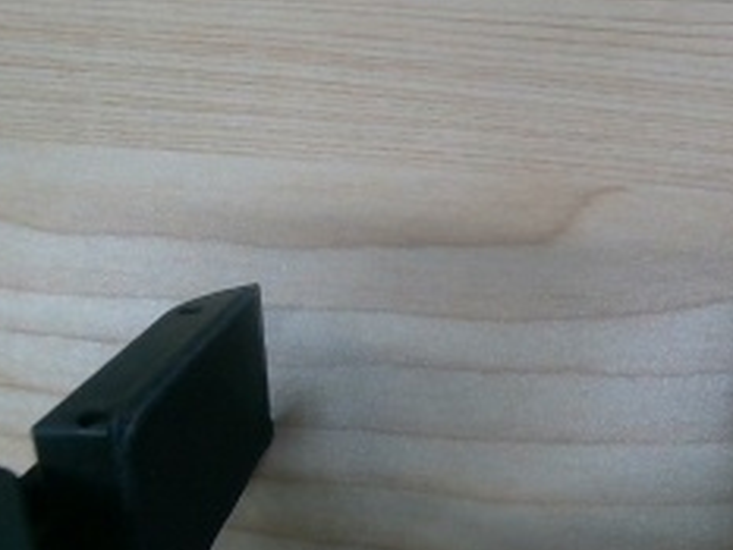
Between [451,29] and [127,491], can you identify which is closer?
[127,491]

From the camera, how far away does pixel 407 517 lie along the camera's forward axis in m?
0.100

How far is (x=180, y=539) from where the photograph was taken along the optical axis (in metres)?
0.073

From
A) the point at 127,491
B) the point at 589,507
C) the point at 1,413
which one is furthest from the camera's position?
the point at 1,413

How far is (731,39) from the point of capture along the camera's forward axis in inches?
5.37

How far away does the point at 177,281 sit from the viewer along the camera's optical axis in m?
0.126

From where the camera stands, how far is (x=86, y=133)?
146 millimetres

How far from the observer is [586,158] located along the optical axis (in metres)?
0.126

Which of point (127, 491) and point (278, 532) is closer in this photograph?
point (127, 491)

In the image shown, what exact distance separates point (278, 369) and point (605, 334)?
0.178ft

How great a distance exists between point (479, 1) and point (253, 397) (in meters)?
0.105

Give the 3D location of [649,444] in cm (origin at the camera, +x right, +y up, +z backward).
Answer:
(4.3, -2.6, -9.9)

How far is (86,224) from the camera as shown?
134mm

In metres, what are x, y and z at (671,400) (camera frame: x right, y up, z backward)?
(0.048, -0.020, -0.102)

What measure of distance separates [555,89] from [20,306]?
0.107m

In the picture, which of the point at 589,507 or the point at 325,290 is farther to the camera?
the point at 325,290

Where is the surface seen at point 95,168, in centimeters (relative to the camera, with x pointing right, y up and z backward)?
(-5.1, 2.0, -14.1)

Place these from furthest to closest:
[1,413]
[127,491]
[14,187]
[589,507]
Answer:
[14,187] → [1,413] → [589,507] → [127,491]

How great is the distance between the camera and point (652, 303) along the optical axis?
0.110m

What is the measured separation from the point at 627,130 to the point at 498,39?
35 mm

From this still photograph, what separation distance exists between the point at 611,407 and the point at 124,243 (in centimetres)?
9.0

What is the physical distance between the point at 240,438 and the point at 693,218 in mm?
86

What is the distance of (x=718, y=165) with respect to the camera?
0.122 meters
